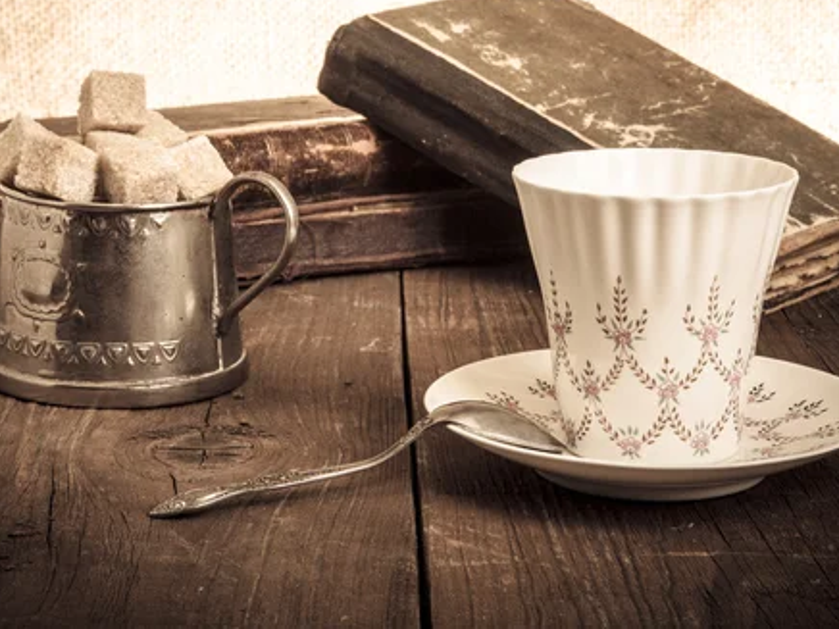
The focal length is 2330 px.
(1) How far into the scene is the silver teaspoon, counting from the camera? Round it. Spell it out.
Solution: Sixty-seven centimetres
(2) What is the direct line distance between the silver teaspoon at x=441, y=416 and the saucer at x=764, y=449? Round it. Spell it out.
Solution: Nine centimetres
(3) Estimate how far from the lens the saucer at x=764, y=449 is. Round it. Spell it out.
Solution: Sixty-seven centimetres
